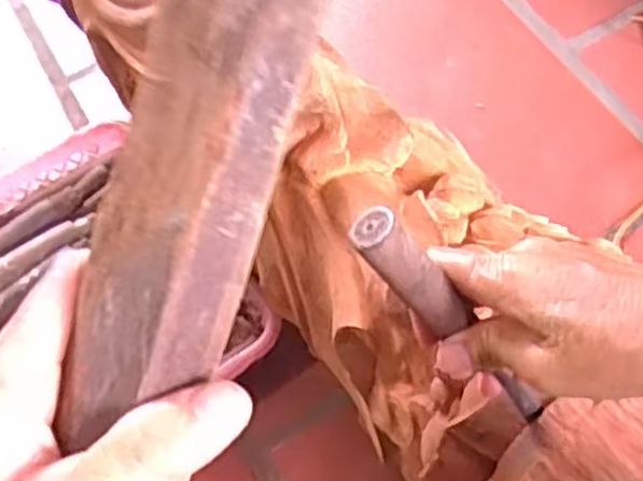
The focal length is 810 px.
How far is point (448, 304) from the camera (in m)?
0.358
